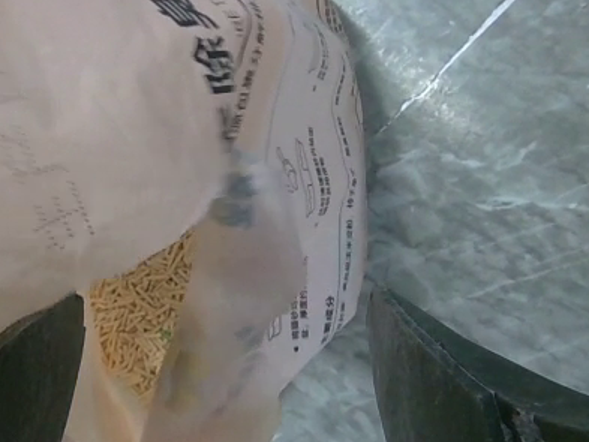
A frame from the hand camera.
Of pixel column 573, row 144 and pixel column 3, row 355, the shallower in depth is pixel column 3, row 355.
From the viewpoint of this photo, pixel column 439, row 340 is 10.9 cm away.
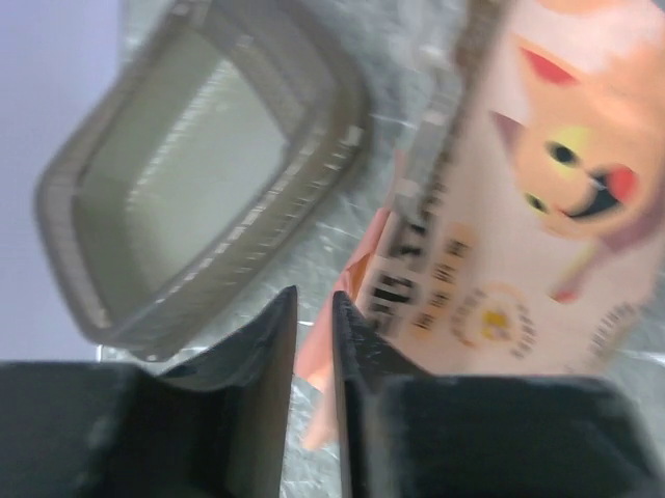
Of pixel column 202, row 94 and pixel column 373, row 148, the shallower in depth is pixel column 373, row 148.
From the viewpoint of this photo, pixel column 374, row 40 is 36.2 cm away.
